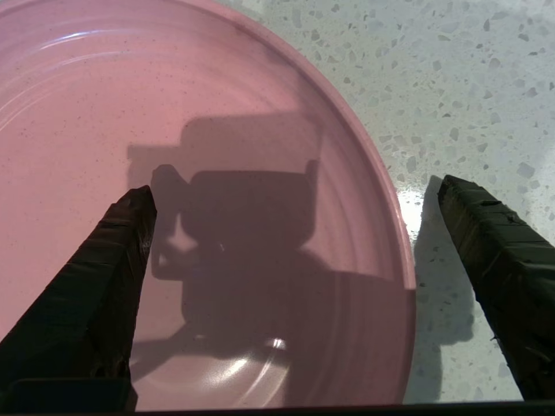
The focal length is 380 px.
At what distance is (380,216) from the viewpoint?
123 millimetres

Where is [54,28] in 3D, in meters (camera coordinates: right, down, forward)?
(-0.082, -0.066, 0.135)

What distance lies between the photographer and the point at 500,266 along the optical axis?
0.300ft

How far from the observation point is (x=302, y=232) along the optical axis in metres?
0.132

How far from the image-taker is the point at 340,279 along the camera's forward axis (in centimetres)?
13.0

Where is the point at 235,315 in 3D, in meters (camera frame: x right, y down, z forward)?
(-0.016, 0.039, 0.136)

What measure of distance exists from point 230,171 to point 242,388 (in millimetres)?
80

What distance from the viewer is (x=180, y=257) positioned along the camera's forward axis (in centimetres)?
13.8

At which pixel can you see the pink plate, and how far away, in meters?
(70,173), 0.140 meters

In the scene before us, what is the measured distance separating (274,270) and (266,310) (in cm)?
1.5

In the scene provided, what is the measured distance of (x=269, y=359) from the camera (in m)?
0.135

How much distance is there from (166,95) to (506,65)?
0.119 metres

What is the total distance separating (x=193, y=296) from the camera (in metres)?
0.138

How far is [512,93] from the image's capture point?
0.427 ft
